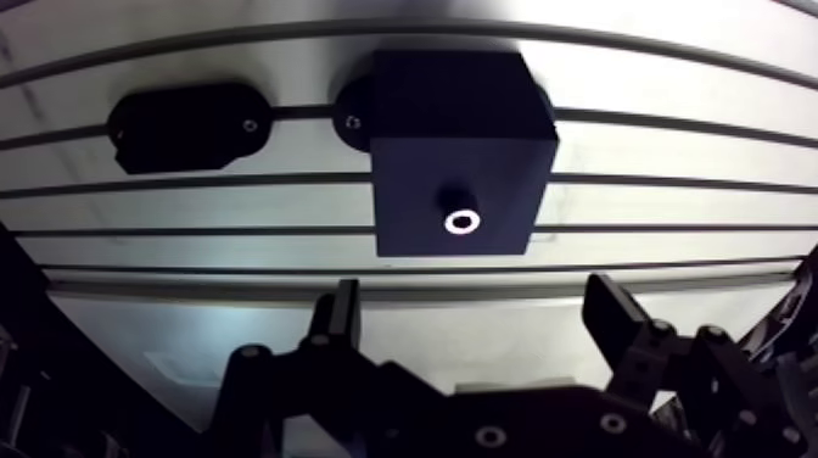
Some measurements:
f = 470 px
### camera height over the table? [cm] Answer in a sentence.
The camera is at 20.7 cm.

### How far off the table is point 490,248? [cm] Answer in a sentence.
Its height is 7.0 cm.

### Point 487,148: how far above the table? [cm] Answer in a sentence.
It's 7.0 cm up.

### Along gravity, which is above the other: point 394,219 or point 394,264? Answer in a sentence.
It's point 394,219.

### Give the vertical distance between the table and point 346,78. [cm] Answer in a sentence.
It's 0.0 cm up.

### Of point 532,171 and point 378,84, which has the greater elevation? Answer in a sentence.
Point 532,171 is higher.

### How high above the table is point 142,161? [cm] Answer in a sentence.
It's 2.8 cm up.

